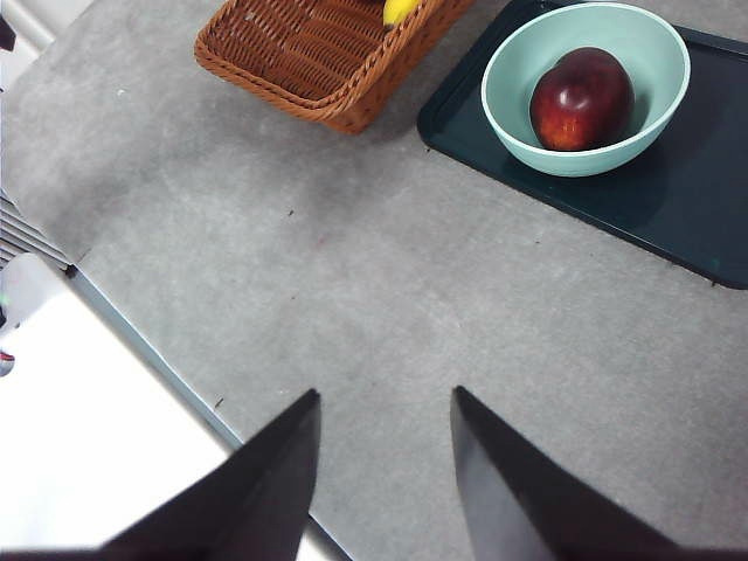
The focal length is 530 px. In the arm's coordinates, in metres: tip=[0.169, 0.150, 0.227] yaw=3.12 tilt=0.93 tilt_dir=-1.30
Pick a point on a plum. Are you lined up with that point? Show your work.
Plum: pixel (582, 98)
Going straight down, the gripper lands at: (513, 503)
Error right in the image ≈ 0.075 m
Error up in the image ≈ 0.218 m
Image right, in the arm's axes = (cos(yaw), sin(yaw)) = (cos(3.12), sin(3.12)) = (-1.000, 0.022)
Image up, in the arm's axes = (-sin(yaw), cos(yaw)) = (-0.022, -1.000)
Move = error right × image right + error up × image up = 0.075 × (-1.000, 0.022) + 0.218 × (-0.022, -1.000) = (-0.080, -0.216) m
New position = tip + move = (0.169, 0.150) + (-0.080, -0.216) = (0.089, -0.066) m
Length of the move = √((-0.080)² + (-0.216)²) = 0.230 m
Lined up (within 0.02 m)? 0.230 ≥ 0.02, so no
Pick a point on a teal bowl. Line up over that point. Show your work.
Teal bowl: pixel (513, 118)
Going straight down, the gripper lands at: (513, 503)
Error right in the image ≈ 0.033 m
Error up in the image ≈ 0.246 m
Image right, in the arm's axes = (cos(yaw), sin(yaw)) = (cos(3.12), sin(3.12)) = (-1.000, 0.022)
Image up, in the arm's axes = (-sin(yaw), cos(yaw)) = (-0.022, -1.000)
Move = error right × image right + error up × image up = 0.033 × (-1.000, 0.022) + 0.246 × (-0.022, -1.000) = (-0.038, -0.245) m
New position = tip + move = (0.169, 0.150) + (-0.038, -0.245) = (0.131, -0.095) m
Length of the move = √((-0.038)² + (-0.245)²) = 0.248 m
Lined up to begin with (within 0.02 m)? 0.248 ≥ 0.02, so no
